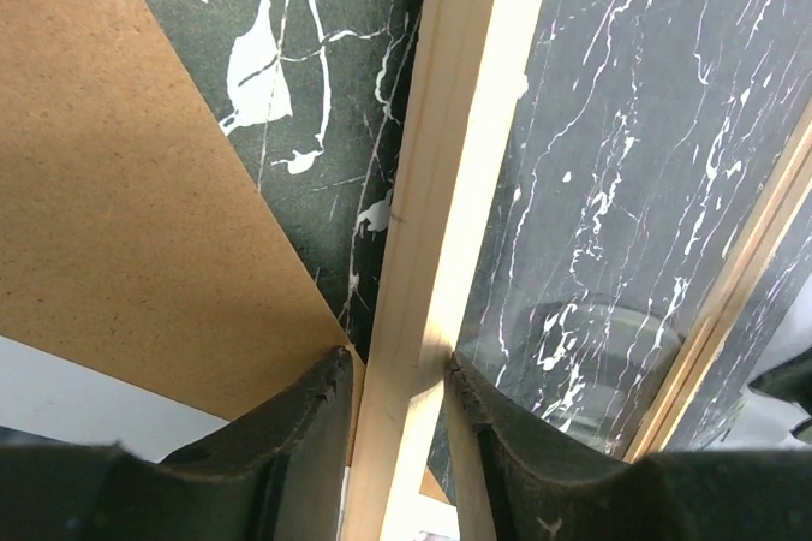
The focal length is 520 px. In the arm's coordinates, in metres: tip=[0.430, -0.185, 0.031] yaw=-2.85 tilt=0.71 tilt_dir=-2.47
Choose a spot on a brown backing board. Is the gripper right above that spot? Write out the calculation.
Brown backing board: pixel (96, 243)
Spot straight below the gripper: (395, 355)
Offset right in the picture ≈ -0.061 m
Offset up in the picture ≈ 0.055 m
Picture right, in the arm's axes = (cos(yaw), sin(yaw)) = (cos(-2.85), sin(-2.85)) = (-0.958, -0.287)
Picture up, in the arm's axes = (-sin(yaw), cos(yaw)) = (0.287, -0.958)
Move = offset right × picture right + offset up × picture up = -0.061 × (-0.958, -0.287) + 0.055 × (0.287, -0.958) = (0.074, -0.035) m
Goal = tip + move = (0.430, -0.185) + (0.074, -0.035) = (0.504, -0.220) m
Distance to move = √(0.074² + (-0.035)²) = 0.082 m
Lined up (within 0.02 m)? 0.082 ≥ 0.02, so no
